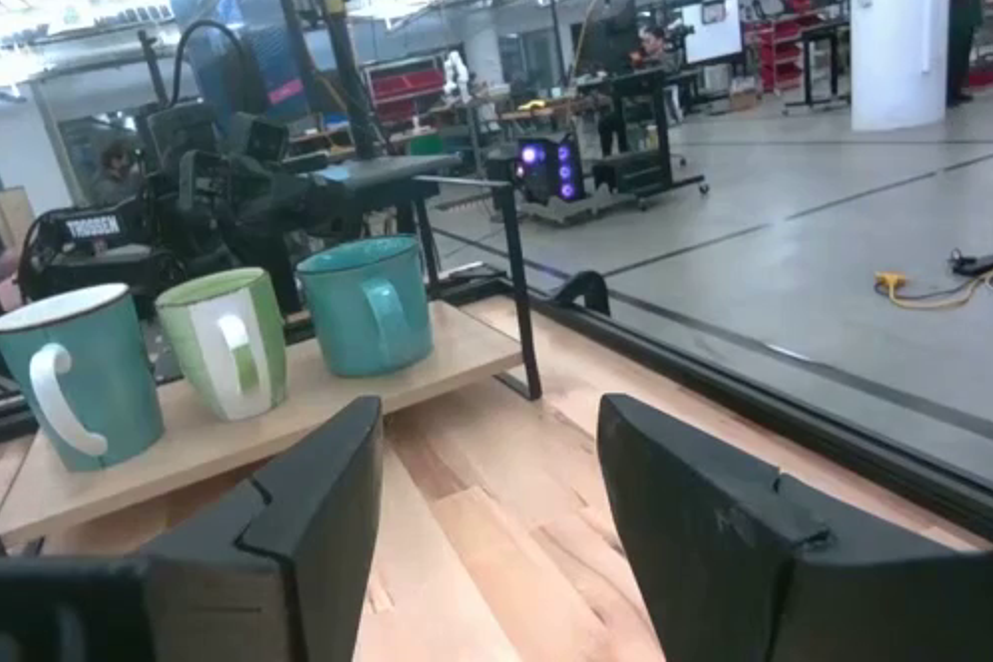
Advance the TCP 100 millimetres along its approach direction: would it remain short of the mugs seen at column 230, row 339? Yes or no?

yes

Where does the mugs seen at column 230, row 339 sit laterally compared with the fingertips?

Relative to the jaws, the side-to-side position of the mugs seen at column 230, row 339 is 152 millimetres left.

